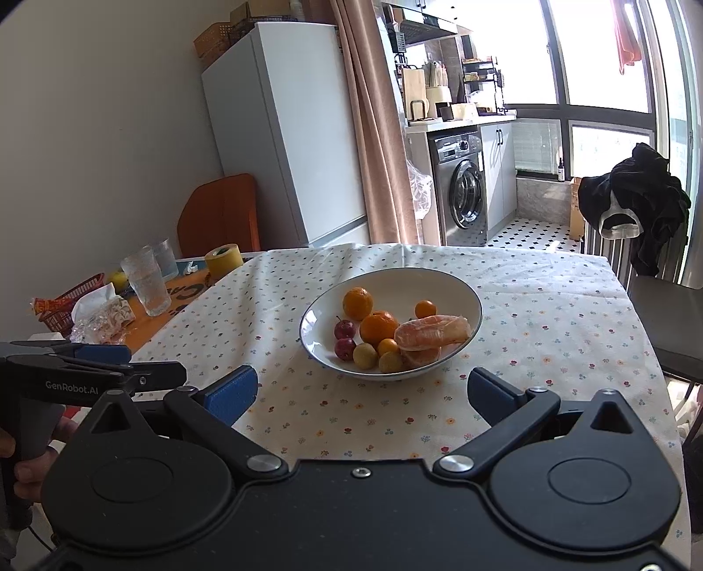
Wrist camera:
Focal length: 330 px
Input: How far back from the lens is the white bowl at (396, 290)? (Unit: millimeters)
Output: Approx. 442 mm
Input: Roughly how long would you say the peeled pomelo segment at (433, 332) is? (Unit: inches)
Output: Approx. 2.9 in
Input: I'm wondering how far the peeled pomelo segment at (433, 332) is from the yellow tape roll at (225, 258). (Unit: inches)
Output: Approx. 19.9 in
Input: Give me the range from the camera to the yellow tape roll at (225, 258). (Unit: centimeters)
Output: Approx. 65.1 cm
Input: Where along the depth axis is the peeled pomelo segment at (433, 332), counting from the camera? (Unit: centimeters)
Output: Approx. 30.9 cm
